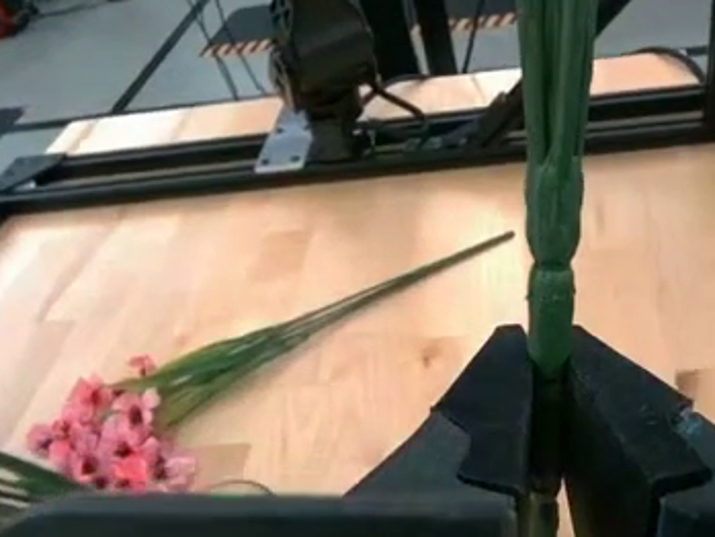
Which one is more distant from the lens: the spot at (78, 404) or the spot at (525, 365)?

the spot at (78, 404)

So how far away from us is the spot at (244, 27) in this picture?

129.8 inches

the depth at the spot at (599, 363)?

3.4 inches

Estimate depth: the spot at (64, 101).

126.1 inches

